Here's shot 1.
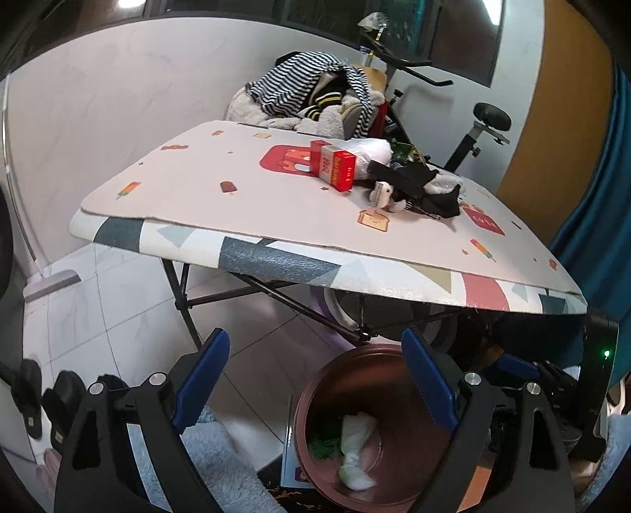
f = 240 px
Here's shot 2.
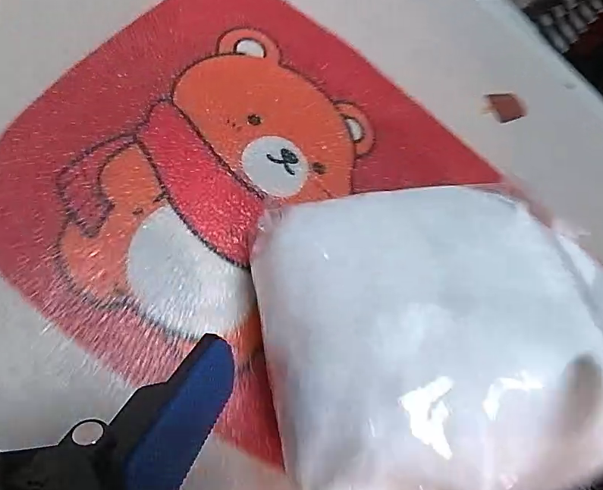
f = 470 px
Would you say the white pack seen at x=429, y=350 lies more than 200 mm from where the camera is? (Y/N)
N
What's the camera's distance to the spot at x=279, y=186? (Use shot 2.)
I'd estimate 177 mm.
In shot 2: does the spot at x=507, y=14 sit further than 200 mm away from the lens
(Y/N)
Y
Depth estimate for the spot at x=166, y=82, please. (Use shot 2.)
Approximately 172 mm.
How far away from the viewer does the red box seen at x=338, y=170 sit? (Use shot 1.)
It's roughly 331 mm from the lens.
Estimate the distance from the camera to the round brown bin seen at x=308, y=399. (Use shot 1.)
Roughly 270 mm.
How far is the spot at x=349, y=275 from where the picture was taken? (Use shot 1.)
The depth is 229 mm.
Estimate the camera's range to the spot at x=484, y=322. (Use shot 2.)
I'd say 115 mm.
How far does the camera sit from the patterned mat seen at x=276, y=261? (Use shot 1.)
It's about 226 mm away.
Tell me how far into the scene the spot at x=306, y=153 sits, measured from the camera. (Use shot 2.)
Looks like 187 mm.
